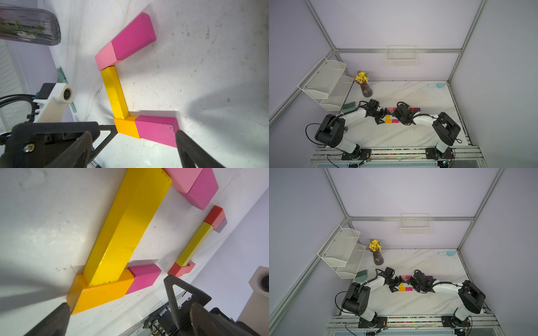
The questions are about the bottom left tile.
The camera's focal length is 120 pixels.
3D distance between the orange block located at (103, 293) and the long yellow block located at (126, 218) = 6.9 centimetres
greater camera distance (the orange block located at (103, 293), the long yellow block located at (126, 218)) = the orange block
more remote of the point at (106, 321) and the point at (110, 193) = the point at (106, 321)
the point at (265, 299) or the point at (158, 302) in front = the point at (265, 299)
